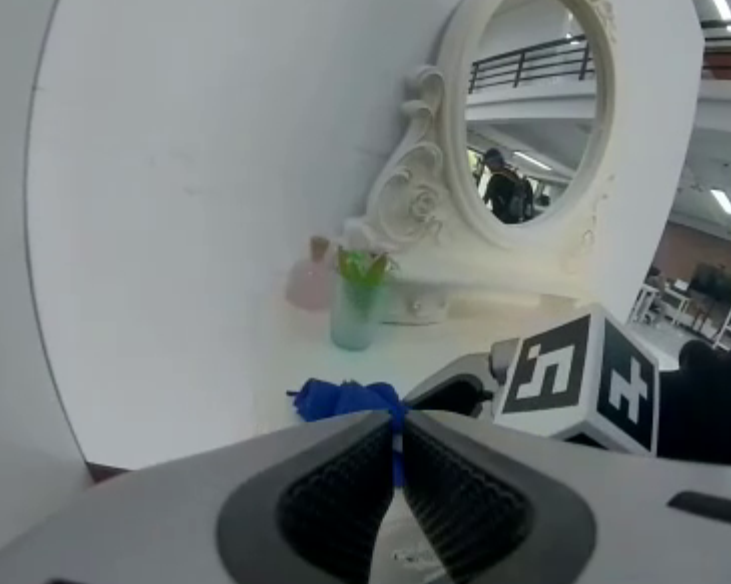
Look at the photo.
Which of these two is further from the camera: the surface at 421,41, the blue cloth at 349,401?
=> the surface at 421,41
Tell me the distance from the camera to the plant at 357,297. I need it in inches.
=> about 14.3 inches
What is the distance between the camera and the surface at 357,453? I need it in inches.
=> about 3.4 inches
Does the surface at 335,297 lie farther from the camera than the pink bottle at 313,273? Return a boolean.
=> false
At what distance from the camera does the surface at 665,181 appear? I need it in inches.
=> about 29.1 inches
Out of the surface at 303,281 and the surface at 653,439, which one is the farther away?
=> the surface at 303,281
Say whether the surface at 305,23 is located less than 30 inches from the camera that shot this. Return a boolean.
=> true
